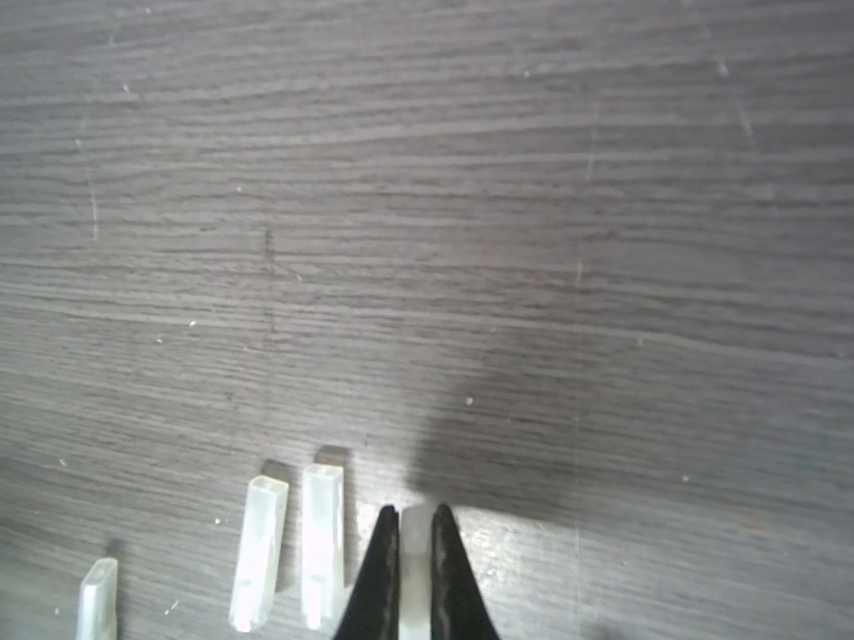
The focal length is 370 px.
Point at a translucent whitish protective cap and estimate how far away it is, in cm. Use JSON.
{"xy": [267, 491], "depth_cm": 11.6}
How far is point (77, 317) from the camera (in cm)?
13.0
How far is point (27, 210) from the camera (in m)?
0.129
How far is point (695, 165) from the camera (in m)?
0.084
